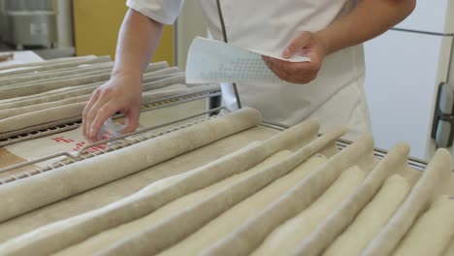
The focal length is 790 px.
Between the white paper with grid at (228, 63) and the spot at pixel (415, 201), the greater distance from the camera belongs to the white paper with grid at (228, 63).
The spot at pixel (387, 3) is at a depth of 150 centimetres.
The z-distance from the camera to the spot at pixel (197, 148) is 135 centimetres.
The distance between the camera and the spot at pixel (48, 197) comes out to 115 centimetres.
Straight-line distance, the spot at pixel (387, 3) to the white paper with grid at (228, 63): 36 centimetres.
